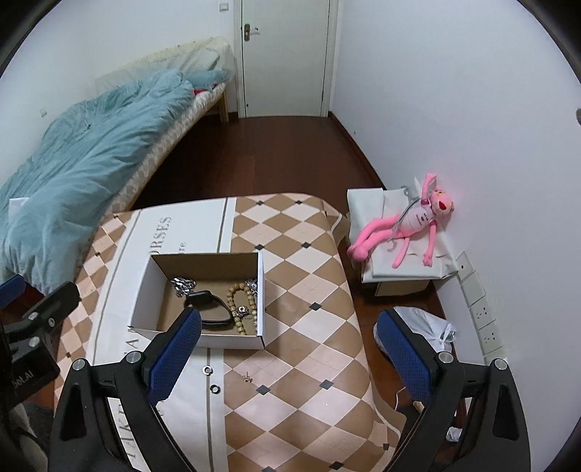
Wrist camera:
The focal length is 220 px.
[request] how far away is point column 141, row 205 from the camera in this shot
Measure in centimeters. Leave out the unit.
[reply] 113.5
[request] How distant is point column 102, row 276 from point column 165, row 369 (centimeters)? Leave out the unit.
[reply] 43.4
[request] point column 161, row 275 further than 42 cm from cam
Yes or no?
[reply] No.
